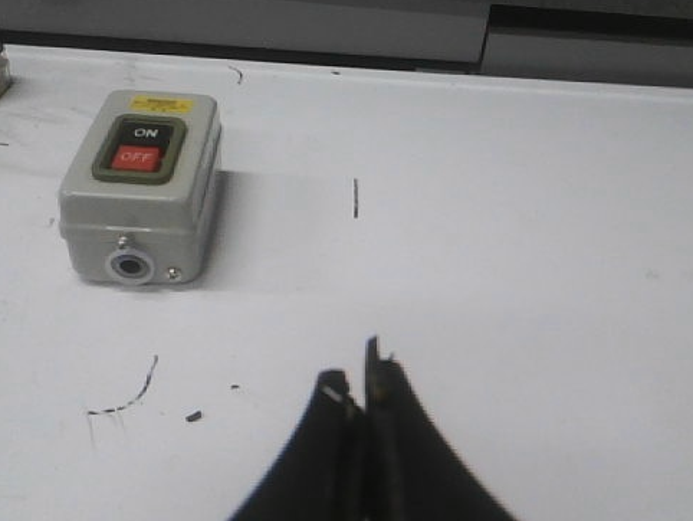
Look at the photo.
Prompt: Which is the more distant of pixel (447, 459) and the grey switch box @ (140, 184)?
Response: the grey switch box @ (140, 184)

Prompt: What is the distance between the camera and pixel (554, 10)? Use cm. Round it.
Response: 50cm

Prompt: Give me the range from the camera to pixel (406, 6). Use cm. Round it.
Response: 49cm

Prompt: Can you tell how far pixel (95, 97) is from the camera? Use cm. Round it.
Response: 46cm

